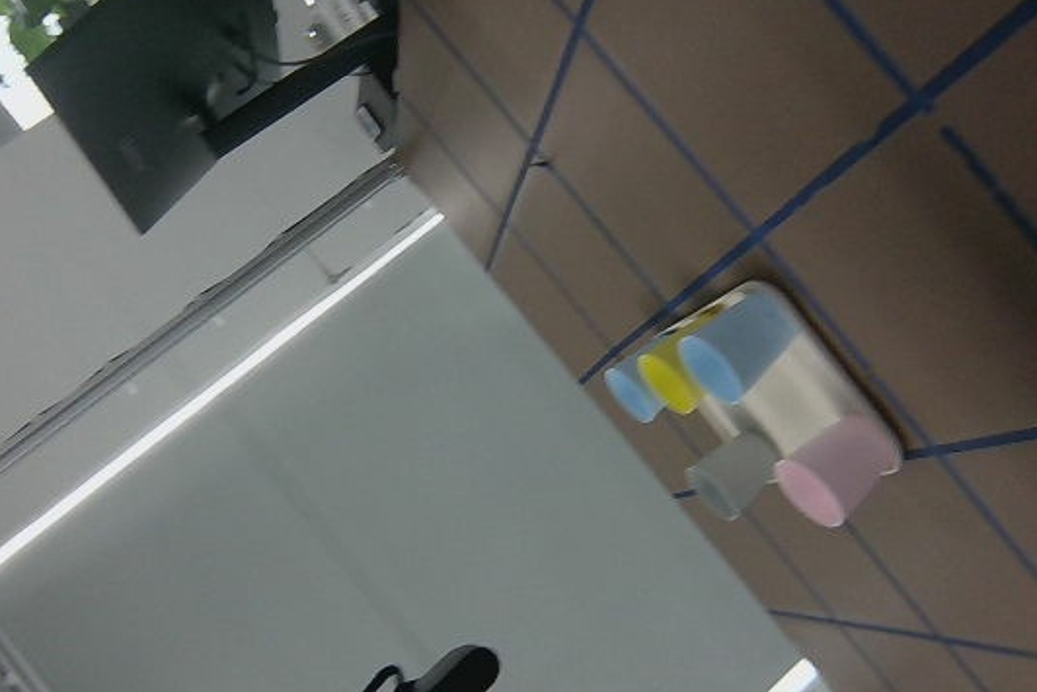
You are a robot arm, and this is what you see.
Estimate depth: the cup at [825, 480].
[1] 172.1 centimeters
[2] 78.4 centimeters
2
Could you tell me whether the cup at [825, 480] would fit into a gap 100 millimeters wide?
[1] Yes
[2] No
1
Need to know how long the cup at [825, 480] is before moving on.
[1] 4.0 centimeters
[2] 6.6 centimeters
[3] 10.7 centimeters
3
